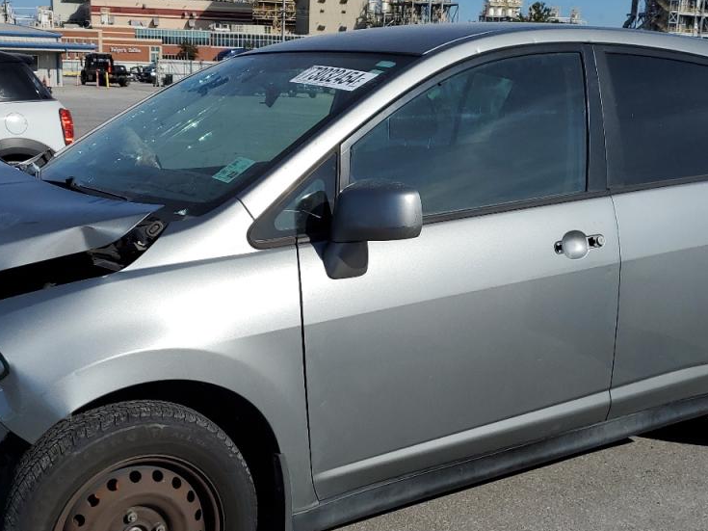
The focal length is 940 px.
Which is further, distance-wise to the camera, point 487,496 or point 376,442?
point 487,496

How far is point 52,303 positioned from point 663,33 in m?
2.88

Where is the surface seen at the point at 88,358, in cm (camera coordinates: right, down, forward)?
(-69, 24, 242)

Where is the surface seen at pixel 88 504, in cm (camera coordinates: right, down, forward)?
(-72, 65, 249)

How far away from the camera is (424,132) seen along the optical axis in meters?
3.17

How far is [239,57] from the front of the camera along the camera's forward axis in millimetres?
4052

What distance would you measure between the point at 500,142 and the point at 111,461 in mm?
1763

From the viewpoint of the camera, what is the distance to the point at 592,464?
4.20 metres

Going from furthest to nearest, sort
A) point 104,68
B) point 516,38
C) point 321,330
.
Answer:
point 104,68, point 516,38, point 321,330

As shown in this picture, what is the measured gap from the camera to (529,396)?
11.0 feet

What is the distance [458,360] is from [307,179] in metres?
0.78

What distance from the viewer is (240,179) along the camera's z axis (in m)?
2.94

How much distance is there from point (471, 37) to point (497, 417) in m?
1.33

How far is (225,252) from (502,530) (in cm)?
159

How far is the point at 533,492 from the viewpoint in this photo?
3870 millimetres

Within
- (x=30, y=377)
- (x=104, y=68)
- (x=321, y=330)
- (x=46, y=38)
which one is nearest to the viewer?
(x=30, y=377)

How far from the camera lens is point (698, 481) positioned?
4062 millimetres

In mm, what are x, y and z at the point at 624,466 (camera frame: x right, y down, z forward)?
(1190, 889, 4200)

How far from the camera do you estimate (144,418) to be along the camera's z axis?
2.49 meters

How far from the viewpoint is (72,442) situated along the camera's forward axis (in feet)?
7.86

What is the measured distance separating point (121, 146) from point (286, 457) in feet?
4.96

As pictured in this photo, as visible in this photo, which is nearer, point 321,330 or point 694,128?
point 321,330

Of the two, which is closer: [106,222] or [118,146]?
[106,222]
